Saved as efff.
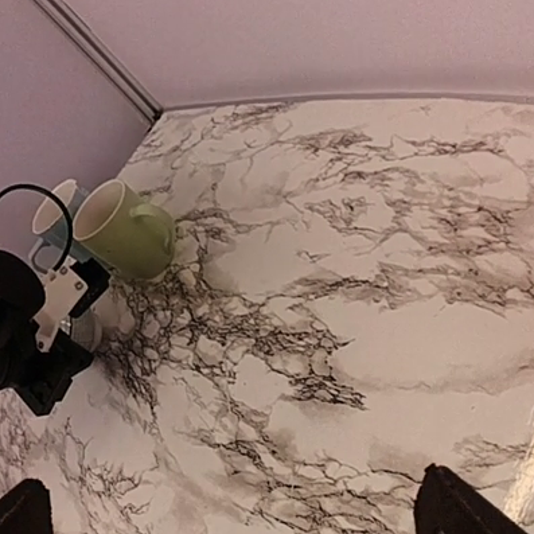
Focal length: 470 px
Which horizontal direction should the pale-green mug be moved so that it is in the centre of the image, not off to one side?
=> right
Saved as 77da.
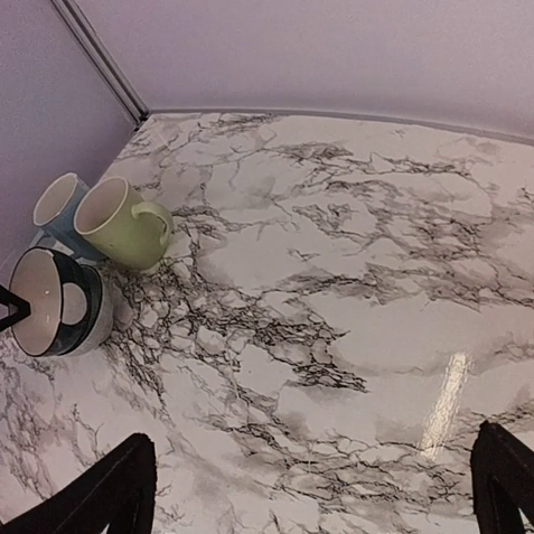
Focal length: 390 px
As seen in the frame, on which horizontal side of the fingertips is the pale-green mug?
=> left
